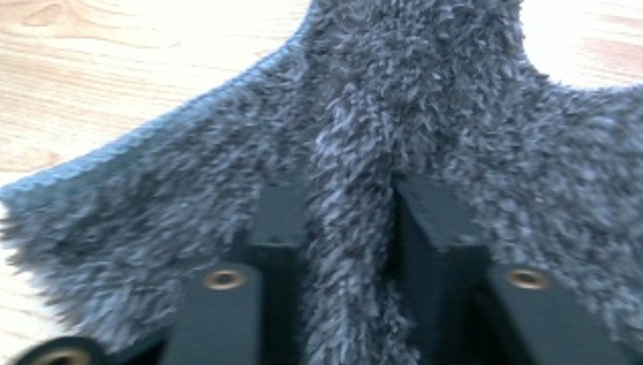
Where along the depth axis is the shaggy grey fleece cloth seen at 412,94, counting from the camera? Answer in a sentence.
The estimated depth of the shaggy grey fleece cloth seen at 412,94 from the camera is 4.5 inches.
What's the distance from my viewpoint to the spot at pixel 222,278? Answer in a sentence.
Looking through the camera, the spot at pixel 222,278 is about 2.7 inches away.
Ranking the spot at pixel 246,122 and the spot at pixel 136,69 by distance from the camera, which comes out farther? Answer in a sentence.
Of the spot at pixel 246,122 and the spot at pixel 136,69, the more distant from the viewpoint is the spot at pixel 136,69.
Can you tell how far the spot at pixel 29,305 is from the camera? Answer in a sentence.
Relative to the camera, the spot at pixel 29,305 sits at a depth of 4.0 inches.
